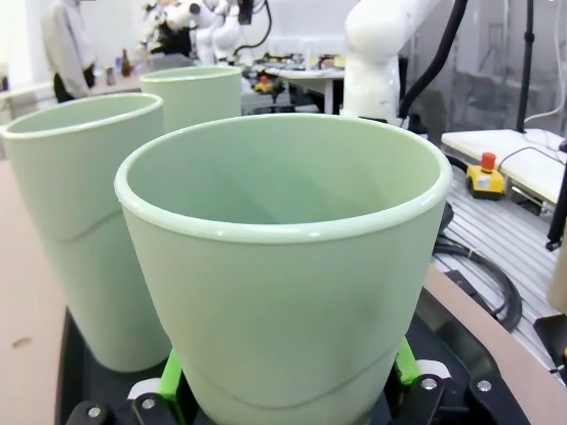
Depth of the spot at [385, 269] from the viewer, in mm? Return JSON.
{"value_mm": 65}
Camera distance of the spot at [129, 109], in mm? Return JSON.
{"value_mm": 198}
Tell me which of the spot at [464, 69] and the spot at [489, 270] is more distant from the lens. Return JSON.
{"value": "spot at [464, 69]"}
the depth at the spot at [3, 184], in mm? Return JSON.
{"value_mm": 511}
